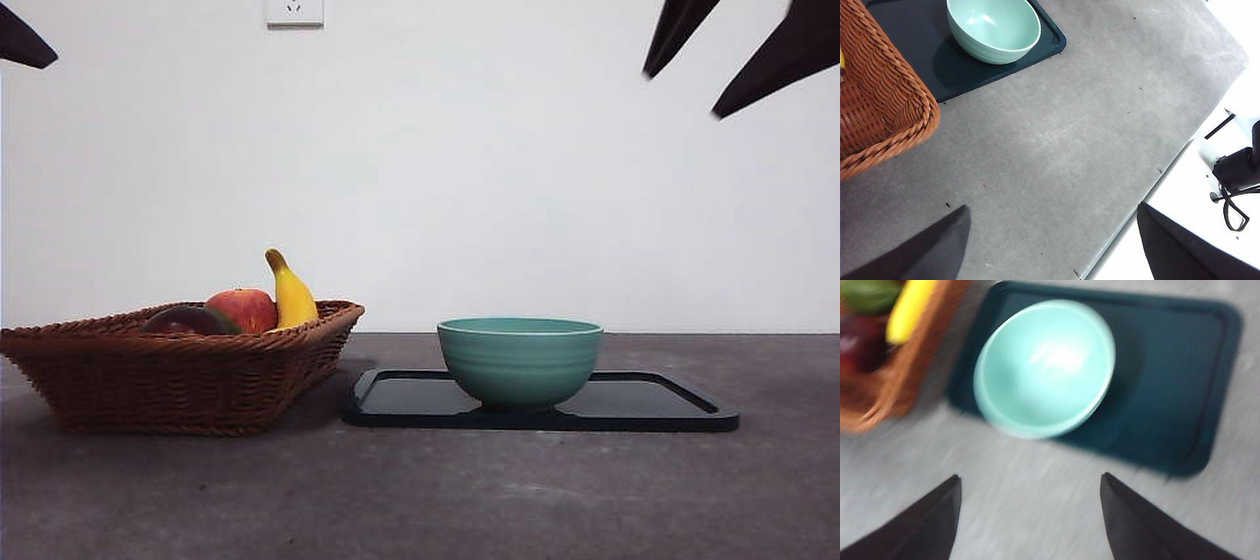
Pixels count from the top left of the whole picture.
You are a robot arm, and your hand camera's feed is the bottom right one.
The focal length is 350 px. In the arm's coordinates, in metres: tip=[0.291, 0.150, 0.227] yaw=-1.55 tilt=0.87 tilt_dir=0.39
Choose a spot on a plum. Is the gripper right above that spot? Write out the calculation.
Plum: pixel (855, 339)
Spot straight below the gripper: (1124, 529)
Error right in the picture ≈ -0.260 m
Error up in the picture ≈ 0.198 m
Picture right, in the arm's axes = (cos(yaw), sin(yaw)) = (cos(-1.55), sin(-1.55)) = (0.021, -1.000)
Picture up, in the arm's axes = (-sin(yaw), cos(yaw)) = (1.000, 0.021)
Move = error right × picture right + error up × picture up = -0.260 × (0.021, -1.000) + 0.198 × (1.000, 0.021) = (0.193, 0.264) m
Target = tip + move = (0.291, 0.150) + (0.193, 0.264) = (0.484, 0.414) m
Length of the move = √(0.193² + 0.264²) = 0.327 m
Lined up (within 0.02 m)? 0.327 ≥ 0.02, so no
